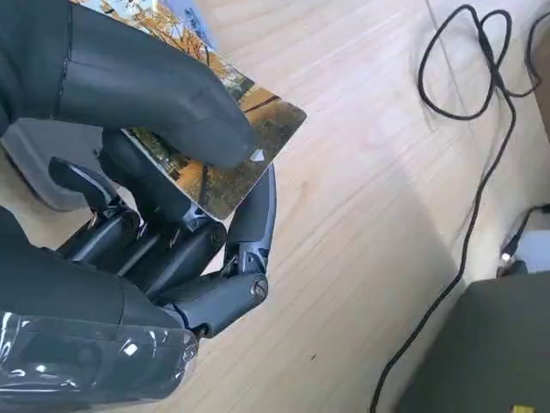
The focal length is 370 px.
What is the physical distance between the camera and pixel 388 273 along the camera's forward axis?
13.37 inches

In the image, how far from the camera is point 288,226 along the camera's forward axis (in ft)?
0.876

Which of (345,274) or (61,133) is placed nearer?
(61,133)

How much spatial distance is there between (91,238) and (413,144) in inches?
12.52

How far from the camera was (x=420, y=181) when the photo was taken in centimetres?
37.5

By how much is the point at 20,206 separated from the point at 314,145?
0.652ft

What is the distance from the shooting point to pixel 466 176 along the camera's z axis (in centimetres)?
43.5

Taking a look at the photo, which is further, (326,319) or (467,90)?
(467,90)

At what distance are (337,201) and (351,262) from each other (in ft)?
0.171

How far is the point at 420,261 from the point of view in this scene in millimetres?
373

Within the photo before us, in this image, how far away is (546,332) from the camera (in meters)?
0.288

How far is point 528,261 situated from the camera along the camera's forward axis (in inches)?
19.07

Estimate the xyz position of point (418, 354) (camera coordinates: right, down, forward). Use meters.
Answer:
(0.136, 0.141, 0.363)

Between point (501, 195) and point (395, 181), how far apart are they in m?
0.224

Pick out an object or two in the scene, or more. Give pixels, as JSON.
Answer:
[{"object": "card", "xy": [254, 141]}]

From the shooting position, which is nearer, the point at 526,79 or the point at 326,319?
the point at 326,319

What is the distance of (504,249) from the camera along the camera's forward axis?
0.487 meters

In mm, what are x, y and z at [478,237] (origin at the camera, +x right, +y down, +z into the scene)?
(234, 36, 450)
